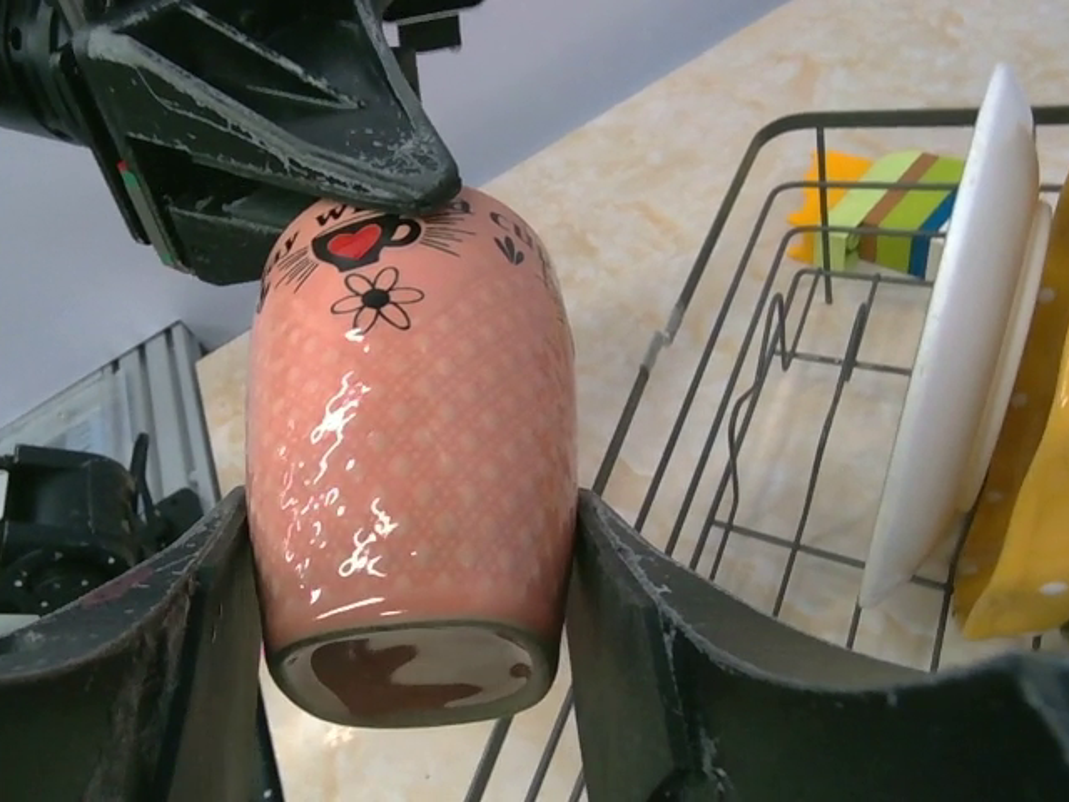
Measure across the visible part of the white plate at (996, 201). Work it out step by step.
Actual size ~ 15.2 cm
Edge pixels: (901, 584), (1024, 95)
Apparent size = sqrt((1024 - 901)**2 + (584 - 95)**2) = 504 px
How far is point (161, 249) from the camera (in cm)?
18.9
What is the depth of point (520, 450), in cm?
11.5
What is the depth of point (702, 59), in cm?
61.7
